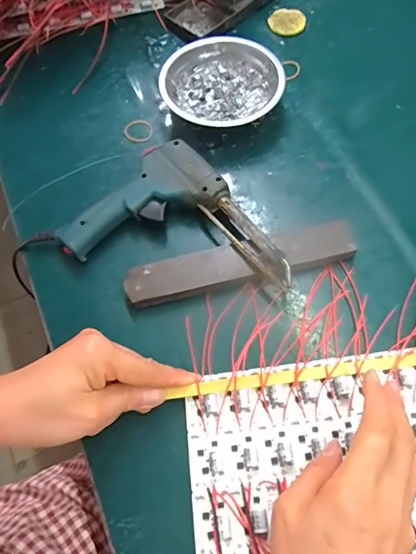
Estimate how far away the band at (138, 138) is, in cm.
46.4
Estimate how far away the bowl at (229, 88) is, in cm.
46.0
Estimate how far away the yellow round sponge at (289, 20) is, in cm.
53.0
